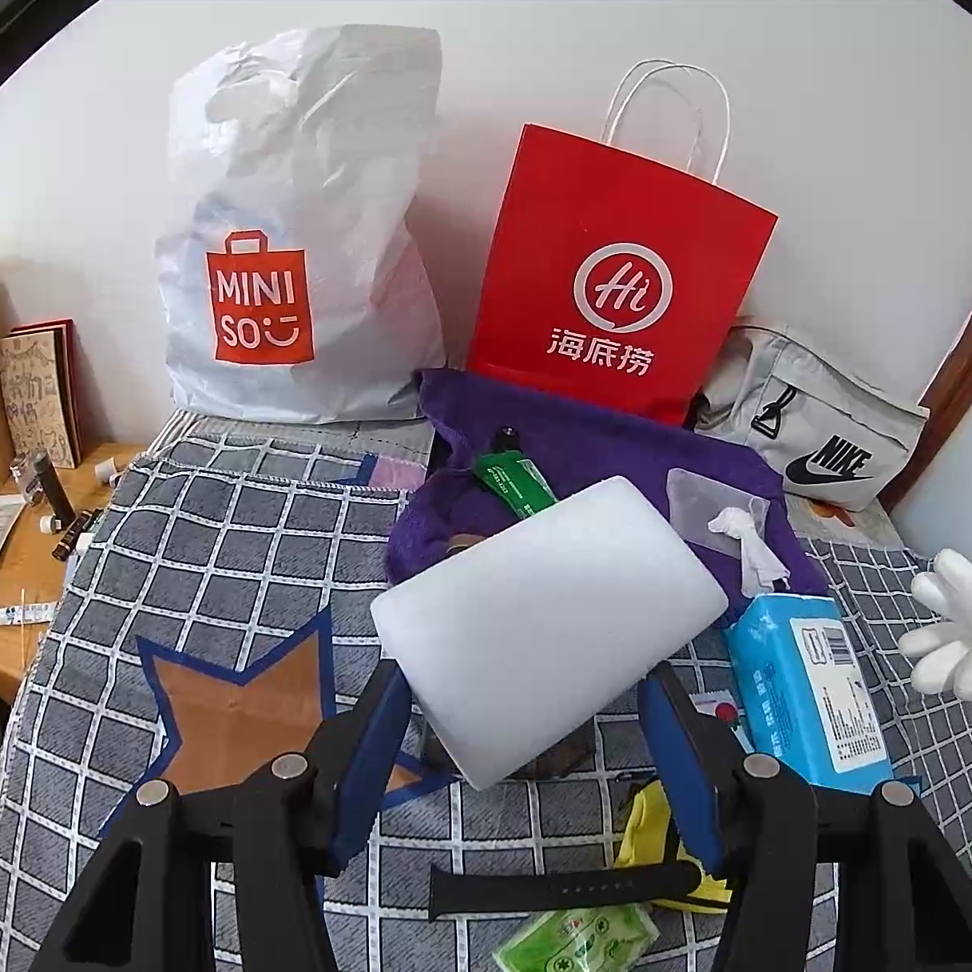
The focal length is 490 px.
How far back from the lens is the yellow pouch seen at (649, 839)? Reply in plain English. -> 220 millimeters.
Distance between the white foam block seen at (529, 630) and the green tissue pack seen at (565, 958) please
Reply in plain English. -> roughly 187 millimeters
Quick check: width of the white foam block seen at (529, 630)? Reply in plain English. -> Approximately 48 millimeters.
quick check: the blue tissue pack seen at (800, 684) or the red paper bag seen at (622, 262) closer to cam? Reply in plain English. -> The blue tissue pack is the nearer one.
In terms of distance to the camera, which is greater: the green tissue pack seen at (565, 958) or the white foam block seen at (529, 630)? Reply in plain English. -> The farther one is the green tissue pack.
